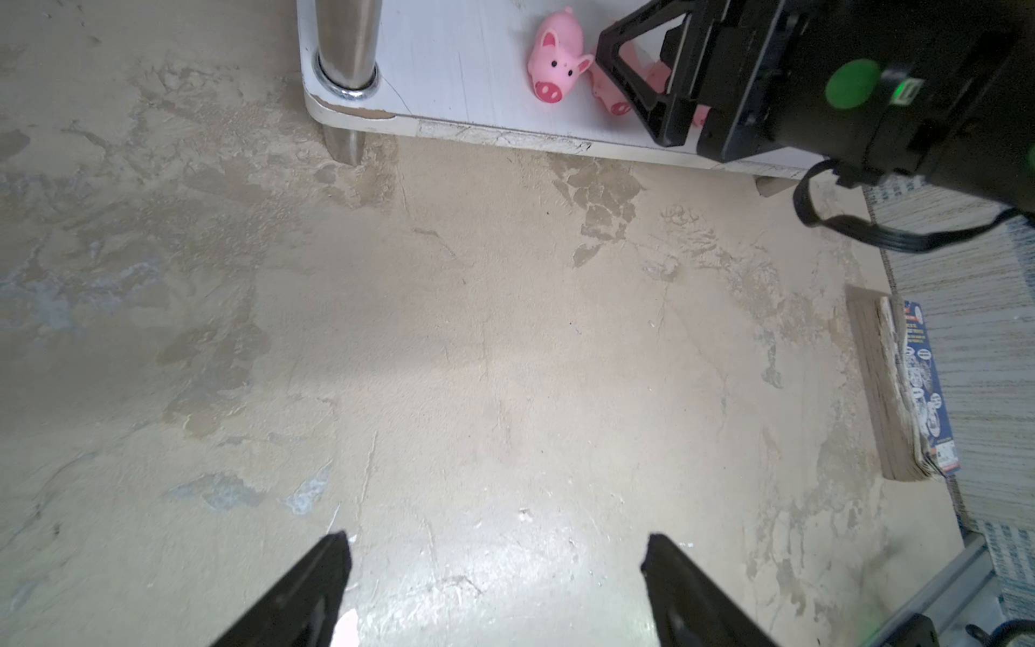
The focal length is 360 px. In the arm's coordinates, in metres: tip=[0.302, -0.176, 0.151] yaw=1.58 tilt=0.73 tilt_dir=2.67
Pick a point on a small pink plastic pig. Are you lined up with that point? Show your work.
Small pink plastic pig: pixel (558, 61)
Where the gripper would land if lowered straight down: (405, 440)
Offset right in the image ≈ 0.069 m
Offset up in the image ≈ 0.206 m
Image right, in the arm's axes = (cos(yaw), sin(yaw)) = (cos(1.58), sin(1.58)) = (-0.009, 1.000)
Image up, in the arm's axes = (-sin(yaw), cos(yaw)) = (-1.000, -0.009)
Move = offset right * image right + offset up * image up = 0.069 * (-0.009, 1.000) + 0.206 * (-1.000, -0.009) = (-0.207, 0.067) m
Target = tip + move = (0.302, -0.176) + (-0.207, 0.067) = (0.095, -0.109) m
Length of the move = sqrt((-0.207)^2 + 0.067^2) = 0.218 m
Lined up (within 0.02 m)? 0.218 >= 0.02, so no
